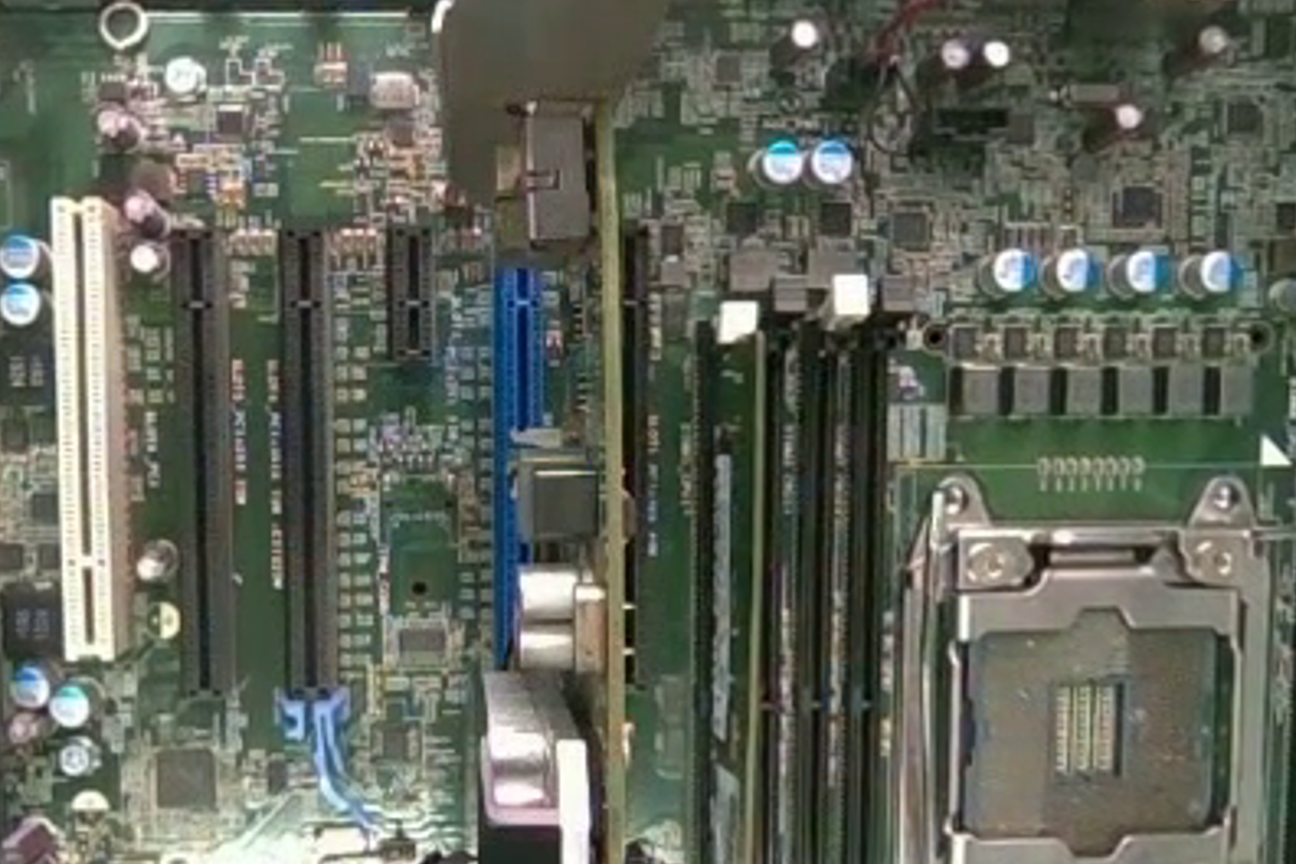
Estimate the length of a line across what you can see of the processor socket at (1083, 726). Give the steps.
True size ~ 7.6 cm
Edge pixels: (901, 726), (1261, 726)
Size in pixels = 1261 - 901 = 360 px
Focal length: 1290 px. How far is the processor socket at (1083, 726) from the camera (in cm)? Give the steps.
Depth = focal length * true size / size in pixels = 1290 * 7.6 / 360 = 27.2 cm
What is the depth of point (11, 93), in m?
0.25
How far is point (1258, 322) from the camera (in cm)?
25.7
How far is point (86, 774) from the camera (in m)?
0.26
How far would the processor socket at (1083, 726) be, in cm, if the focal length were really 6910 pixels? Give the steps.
Depth = focal length * true size / size in pixels = 6910 * 7.6 / 360 = 145.9 cm
